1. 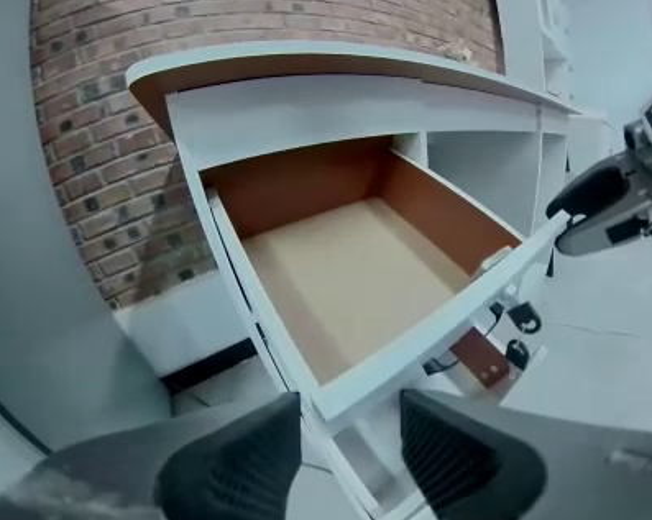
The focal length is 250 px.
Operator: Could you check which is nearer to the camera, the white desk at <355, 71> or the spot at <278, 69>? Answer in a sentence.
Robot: The closer one is the spot at <278, 69>.
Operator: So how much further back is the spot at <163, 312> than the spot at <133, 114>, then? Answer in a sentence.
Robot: Depth difference is 164 millimetres.
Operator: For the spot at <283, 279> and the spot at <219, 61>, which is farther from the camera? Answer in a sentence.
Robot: The farther one is the spot at <283, 279>.
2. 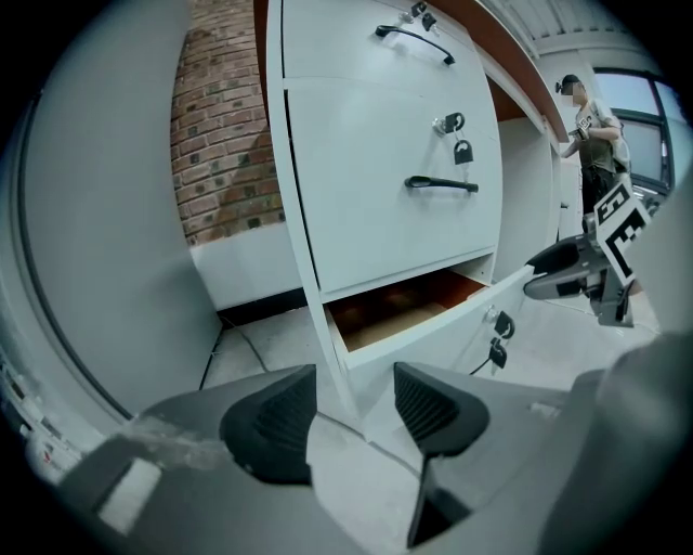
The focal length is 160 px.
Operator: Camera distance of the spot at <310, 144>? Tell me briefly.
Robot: 97 millimetres from the camera.
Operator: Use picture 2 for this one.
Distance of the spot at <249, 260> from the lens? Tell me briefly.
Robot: Somewhere near 539 millimetres.
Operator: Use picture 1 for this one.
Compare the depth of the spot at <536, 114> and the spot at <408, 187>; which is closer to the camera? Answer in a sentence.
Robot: The spot at <408, 187> is the nearer one.
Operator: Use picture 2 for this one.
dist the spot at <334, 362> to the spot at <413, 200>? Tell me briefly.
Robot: Just about 194 millimetres.
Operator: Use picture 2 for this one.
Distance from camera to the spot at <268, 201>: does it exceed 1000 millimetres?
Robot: No.
